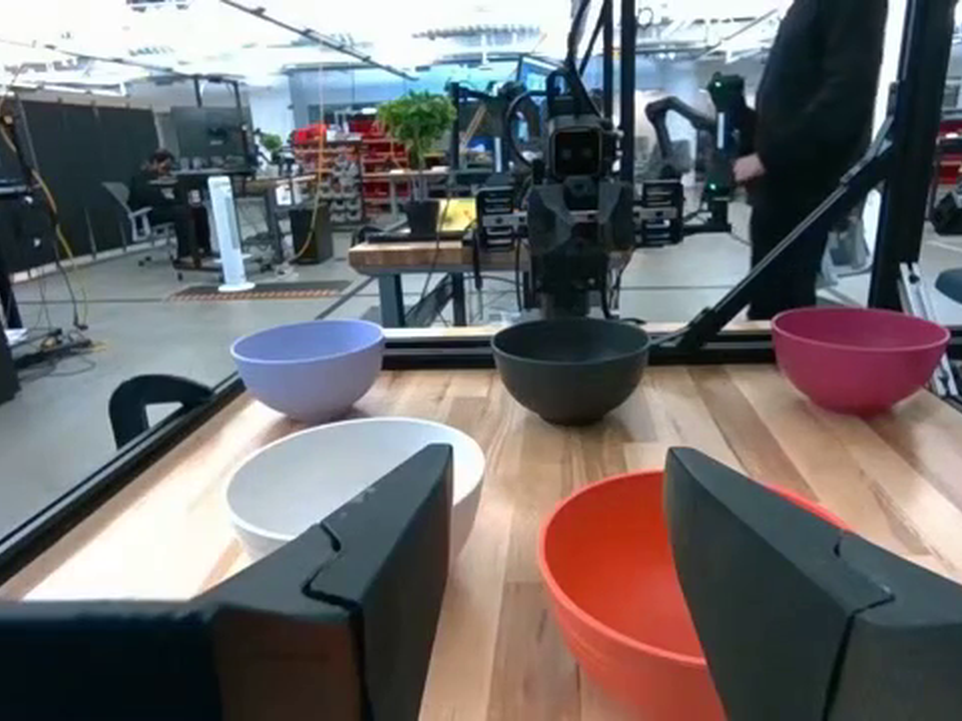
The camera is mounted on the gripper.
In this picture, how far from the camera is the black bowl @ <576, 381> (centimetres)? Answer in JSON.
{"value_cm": 55.7}
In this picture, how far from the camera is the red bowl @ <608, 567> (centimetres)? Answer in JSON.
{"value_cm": 35.8}
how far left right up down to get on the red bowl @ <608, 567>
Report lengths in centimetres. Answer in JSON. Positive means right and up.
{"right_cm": 4.2, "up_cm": -17.1}
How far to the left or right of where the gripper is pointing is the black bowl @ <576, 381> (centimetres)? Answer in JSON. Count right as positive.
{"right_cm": 4.4}
